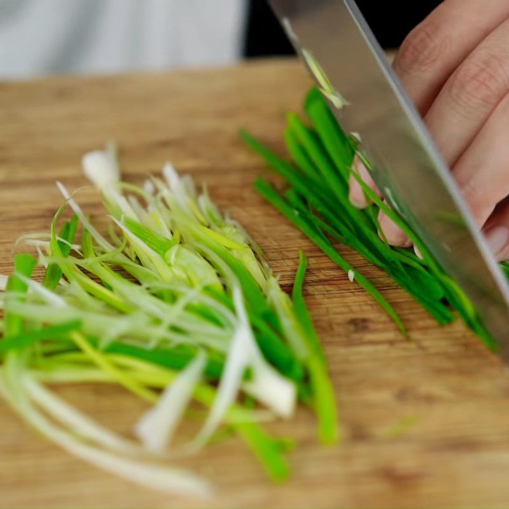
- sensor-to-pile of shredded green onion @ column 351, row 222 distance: 10.5 in.
